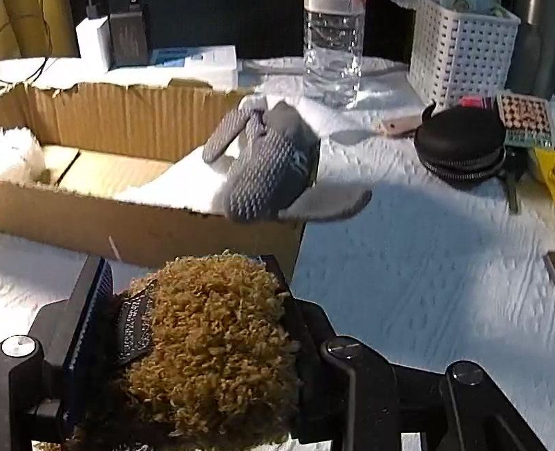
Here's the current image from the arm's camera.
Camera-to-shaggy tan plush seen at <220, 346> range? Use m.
0.08 m

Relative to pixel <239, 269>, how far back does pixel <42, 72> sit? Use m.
0.36 m

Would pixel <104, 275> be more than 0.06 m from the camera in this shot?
Yep

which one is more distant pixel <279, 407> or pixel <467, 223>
Pixel <467, 223>

